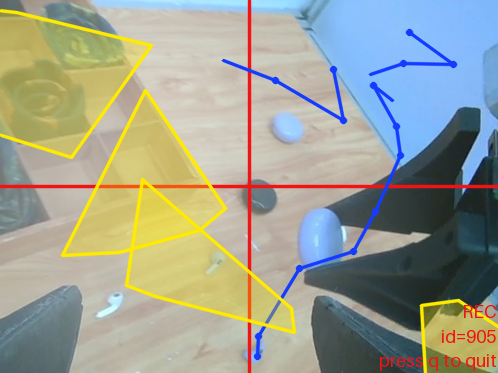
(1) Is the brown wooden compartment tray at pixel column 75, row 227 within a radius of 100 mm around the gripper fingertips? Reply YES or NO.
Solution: NO
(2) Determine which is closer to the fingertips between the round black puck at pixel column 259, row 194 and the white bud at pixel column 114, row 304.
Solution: white bud
